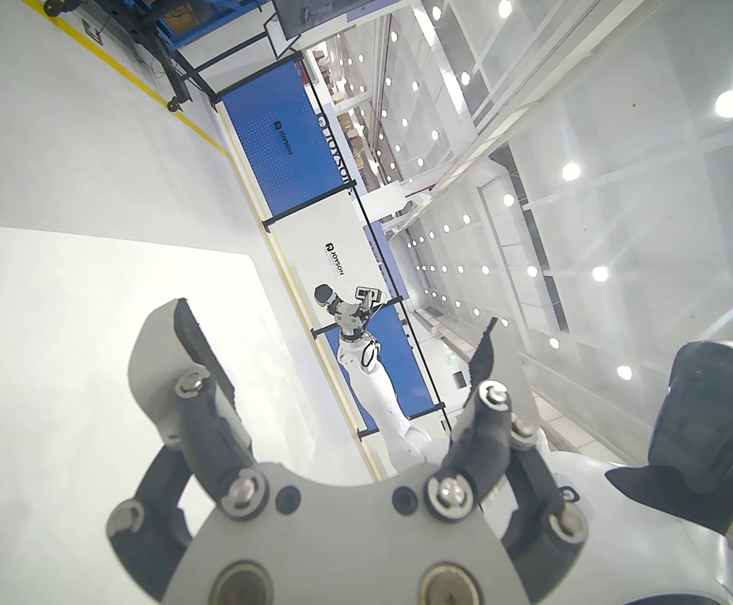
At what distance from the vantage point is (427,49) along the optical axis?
4.628 metres

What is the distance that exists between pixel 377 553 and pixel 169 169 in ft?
7.377

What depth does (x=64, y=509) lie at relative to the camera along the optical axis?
19.9cm

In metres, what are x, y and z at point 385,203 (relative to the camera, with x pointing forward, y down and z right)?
(5.823, -2.223, 0.740)

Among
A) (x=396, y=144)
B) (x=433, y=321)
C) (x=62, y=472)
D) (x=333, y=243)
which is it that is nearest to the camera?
(x=62, y=472)

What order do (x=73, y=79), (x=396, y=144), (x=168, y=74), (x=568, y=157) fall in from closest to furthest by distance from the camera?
(x=73, y=79), (x=168, y=74), (x=568, y=157), (x=396, y=144)

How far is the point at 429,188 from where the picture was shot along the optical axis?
6098 mm

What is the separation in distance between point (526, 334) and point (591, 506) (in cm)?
650.5

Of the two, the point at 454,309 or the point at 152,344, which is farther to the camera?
the point at 454,309

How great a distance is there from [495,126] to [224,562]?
5.681 metres

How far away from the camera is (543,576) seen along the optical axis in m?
0.053

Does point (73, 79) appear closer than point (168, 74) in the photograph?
Yes

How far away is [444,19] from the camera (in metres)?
4.262

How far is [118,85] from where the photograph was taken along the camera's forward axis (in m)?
1.460

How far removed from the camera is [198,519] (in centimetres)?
33.1

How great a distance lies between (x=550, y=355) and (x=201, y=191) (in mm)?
6470

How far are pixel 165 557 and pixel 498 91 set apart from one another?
585.3cm

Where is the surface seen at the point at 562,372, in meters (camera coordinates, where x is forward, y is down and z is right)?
(5.225, 1.279, 4.175)

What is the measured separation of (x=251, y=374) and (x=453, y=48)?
6.347 m

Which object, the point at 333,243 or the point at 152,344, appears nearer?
the point at 152,344

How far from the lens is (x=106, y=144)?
1.231 m

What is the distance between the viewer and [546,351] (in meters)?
5.523

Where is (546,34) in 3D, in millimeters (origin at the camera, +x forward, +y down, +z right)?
(3180, -3540, 2535)
